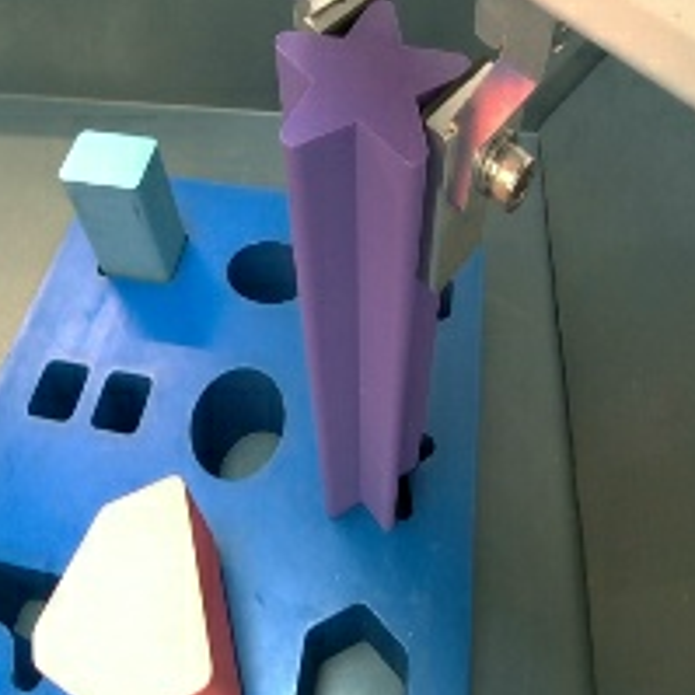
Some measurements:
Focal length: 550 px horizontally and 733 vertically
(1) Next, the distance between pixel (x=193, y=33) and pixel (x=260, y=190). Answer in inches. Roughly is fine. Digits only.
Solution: 6
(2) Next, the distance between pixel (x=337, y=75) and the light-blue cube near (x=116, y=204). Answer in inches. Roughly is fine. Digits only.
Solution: 7
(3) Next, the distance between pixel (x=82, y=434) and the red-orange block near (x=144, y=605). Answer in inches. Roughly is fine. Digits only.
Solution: 4
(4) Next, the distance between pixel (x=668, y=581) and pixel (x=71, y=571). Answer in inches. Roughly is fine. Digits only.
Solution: 9
